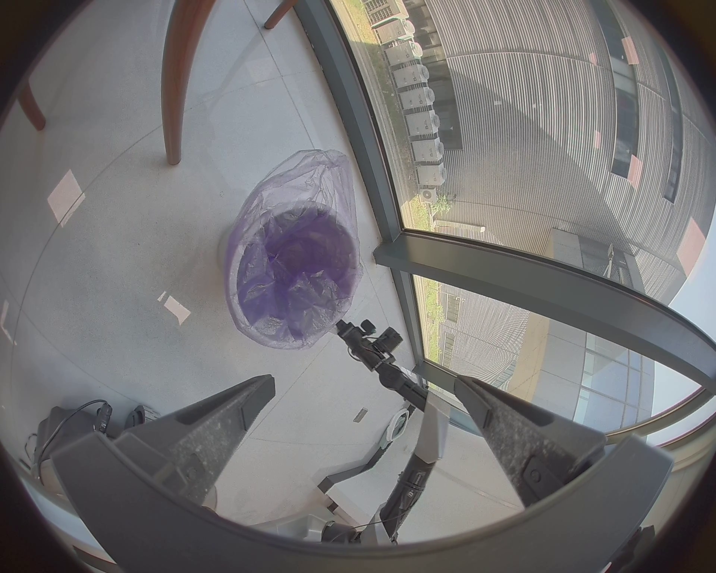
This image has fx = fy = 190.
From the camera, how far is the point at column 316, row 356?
699 mm
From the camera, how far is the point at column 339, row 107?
427 mm
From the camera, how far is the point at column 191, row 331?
355 mm
